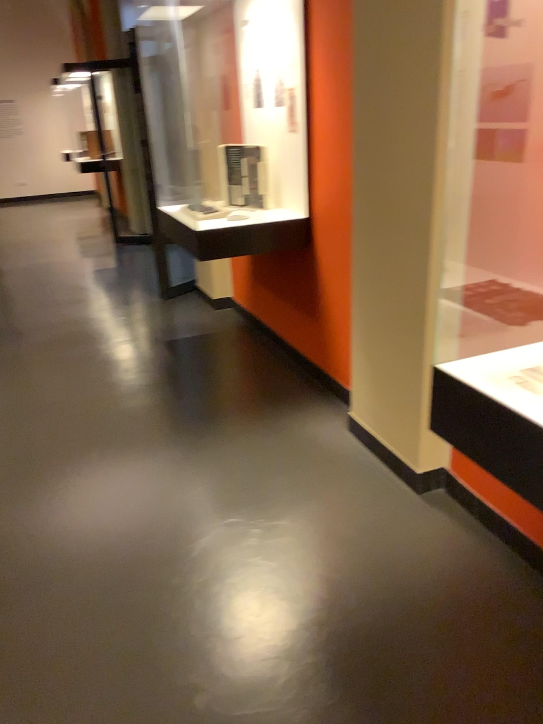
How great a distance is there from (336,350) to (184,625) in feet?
4.86

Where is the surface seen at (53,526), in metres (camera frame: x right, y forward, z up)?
(-0.81, 2.23, -0.64)

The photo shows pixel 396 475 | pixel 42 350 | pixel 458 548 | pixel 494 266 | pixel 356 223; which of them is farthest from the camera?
pixel 42 350

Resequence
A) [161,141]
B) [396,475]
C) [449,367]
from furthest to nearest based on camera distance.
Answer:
[161,141], [396,475], [449,367]

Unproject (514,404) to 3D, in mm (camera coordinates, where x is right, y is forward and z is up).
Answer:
(421, 1031, -87)

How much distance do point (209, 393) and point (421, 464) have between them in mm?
1332

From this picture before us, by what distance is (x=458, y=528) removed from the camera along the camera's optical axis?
6.89ft

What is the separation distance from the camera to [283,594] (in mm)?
1854

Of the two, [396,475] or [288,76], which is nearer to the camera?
[396,475]

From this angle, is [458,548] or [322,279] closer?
[458,548]

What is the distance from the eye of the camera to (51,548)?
2105mm

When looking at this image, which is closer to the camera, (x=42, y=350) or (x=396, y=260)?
(x=396, y=260)

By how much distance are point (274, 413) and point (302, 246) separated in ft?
2.86

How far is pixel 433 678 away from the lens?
1562 millimetres

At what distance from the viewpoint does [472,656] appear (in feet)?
5.31

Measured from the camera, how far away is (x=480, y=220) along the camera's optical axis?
1.79 m

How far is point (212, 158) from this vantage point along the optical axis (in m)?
3.52

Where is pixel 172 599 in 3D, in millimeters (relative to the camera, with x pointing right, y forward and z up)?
(-303, 1851, -760)

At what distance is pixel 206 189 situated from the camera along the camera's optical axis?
12.0 ft

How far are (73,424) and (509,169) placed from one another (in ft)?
7.49

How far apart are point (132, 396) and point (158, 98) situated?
8.33ft

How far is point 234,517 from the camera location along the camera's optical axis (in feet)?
7.32

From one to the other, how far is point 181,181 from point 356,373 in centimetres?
283
